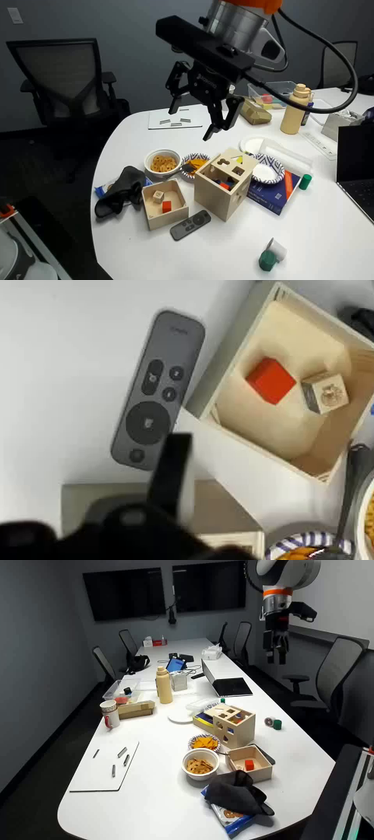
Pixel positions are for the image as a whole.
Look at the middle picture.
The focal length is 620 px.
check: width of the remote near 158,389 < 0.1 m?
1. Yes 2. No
1.
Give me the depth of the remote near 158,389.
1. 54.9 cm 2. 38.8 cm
1.
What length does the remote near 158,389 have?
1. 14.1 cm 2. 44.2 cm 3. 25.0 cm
1.
